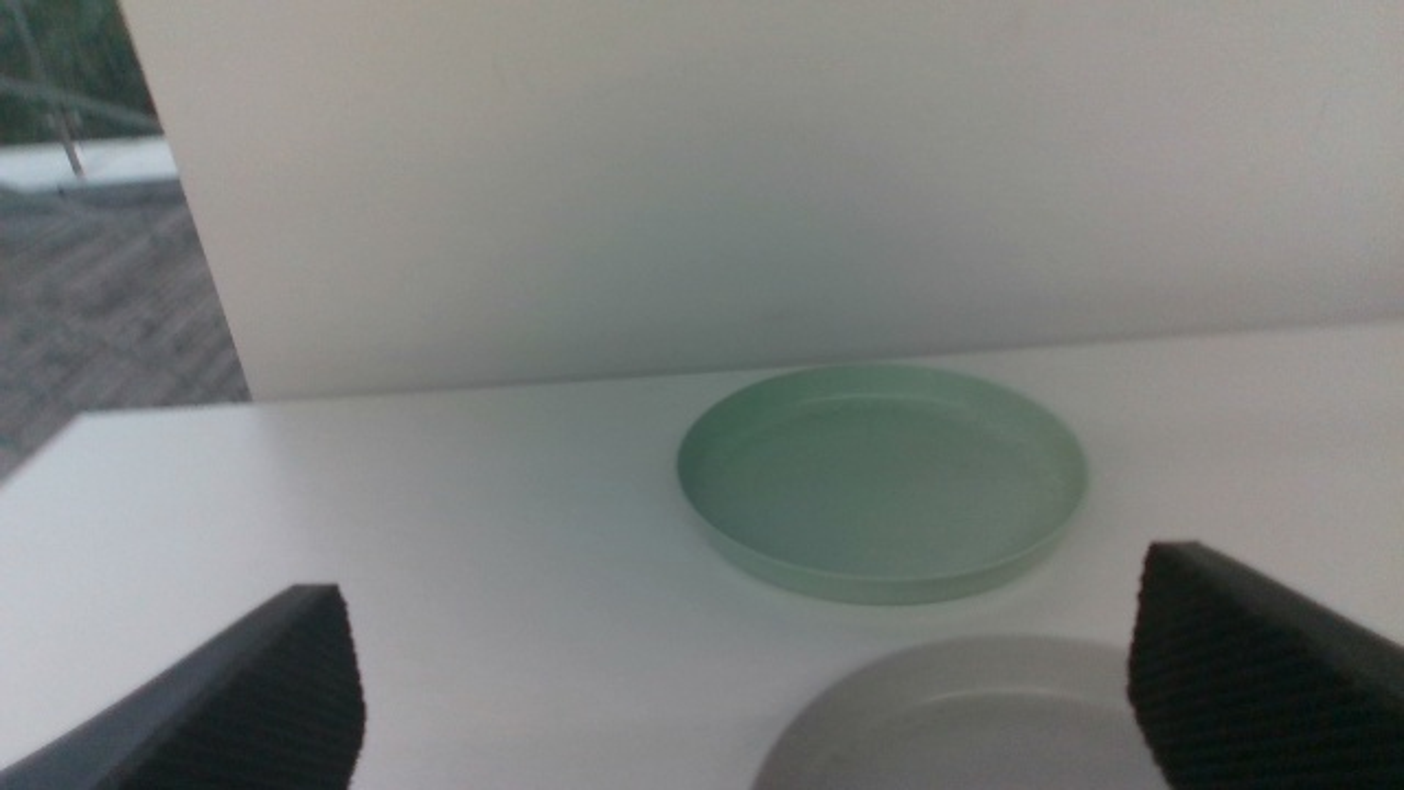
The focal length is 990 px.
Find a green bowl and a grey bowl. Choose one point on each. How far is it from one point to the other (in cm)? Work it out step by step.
Green bowl: at (882, 477), depth: about 48.6 cm
Grey bowl: at (964, 725), depth: about 34.3 cm
Difference across the image: about 7.3 cm
Depth difference = 48.6 - 34.3 = 14.3 cm
Straight-line distance = sqrt(difference across the image^2 + depth difference^2) = sqrt(7.3^2 + 14.3^2) = 16.1 cm
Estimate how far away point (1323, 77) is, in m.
0.57
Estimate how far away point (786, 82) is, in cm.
55.7
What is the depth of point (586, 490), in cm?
48.6
